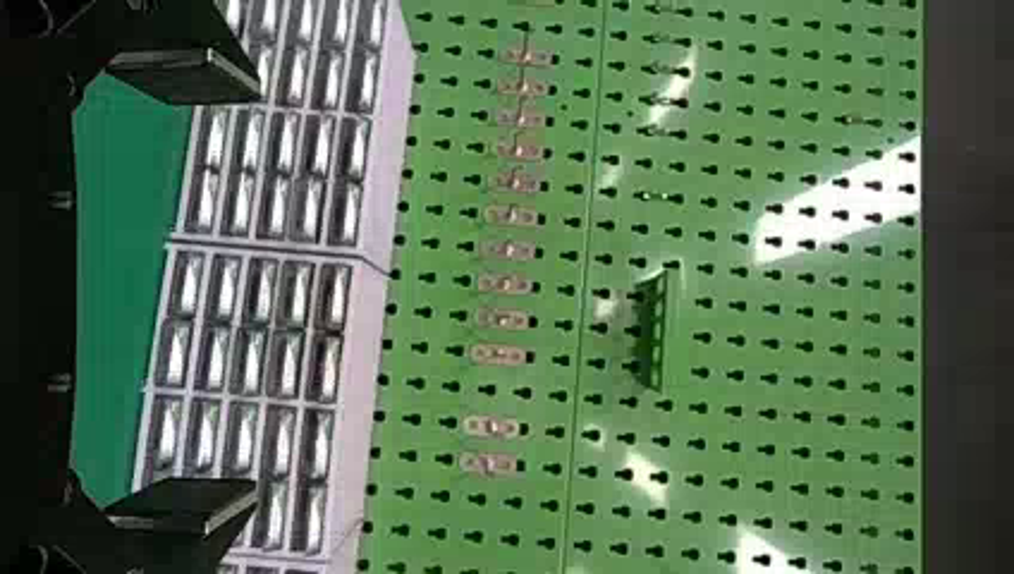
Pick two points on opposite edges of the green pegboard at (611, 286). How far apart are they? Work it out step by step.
Physical span ≈ 76.8 cm
Endpoints: (394, 285), (920, 288)
Span in the image = √((920 − 394)² + (288 − 285)²) = 526 px
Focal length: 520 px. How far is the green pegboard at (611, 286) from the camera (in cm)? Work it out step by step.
Depth = focal length × physical span / span in the image = 520 × 76.8 / 526 = 75.9 cm
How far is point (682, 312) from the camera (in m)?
0.740
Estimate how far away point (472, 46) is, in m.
0.780
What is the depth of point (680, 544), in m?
0.704
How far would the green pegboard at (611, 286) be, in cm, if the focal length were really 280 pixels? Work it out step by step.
Depth = focal length × physical span / span in the image = 280 × 76.8 / 526 = 40.9 cm
